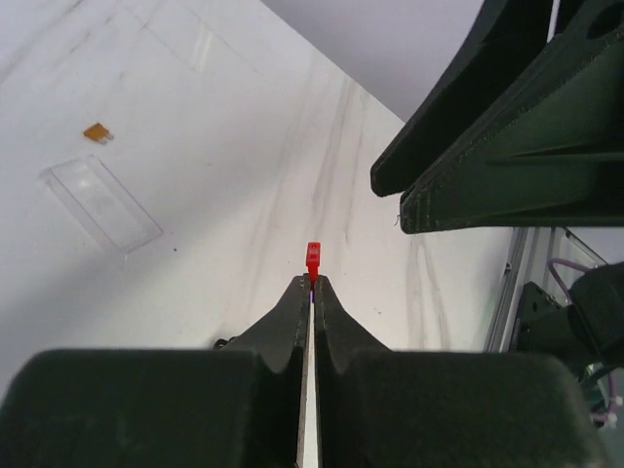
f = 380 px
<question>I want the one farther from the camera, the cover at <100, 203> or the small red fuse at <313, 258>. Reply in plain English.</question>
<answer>Out of the cover at <100, 203> and the small red fuse at <313, 258>, the one further from the camera is the cover.</answer>
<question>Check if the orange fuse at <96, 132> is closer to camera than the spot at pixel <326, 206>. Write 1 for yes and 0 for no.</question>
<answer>1</answer>
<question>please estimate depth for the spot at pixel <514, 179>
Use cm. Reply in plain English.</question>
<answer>The spot at pixel <514, 179> sits 13 centimetres from the camera.</answer>
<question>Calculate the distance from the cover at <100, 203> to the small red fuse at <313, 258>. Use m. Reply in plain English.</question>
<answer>Straight-line distance, the cover at <100, 203> to the small red fuse at <313, 258>: 0.24 metres.</answer>
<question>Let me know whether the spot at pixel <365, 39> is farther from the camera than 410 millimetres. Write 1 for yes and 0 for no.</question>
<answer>1</answer>
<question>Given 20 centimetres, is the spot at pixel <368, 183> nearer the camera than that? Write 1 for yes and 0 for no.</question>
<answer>0</answer>
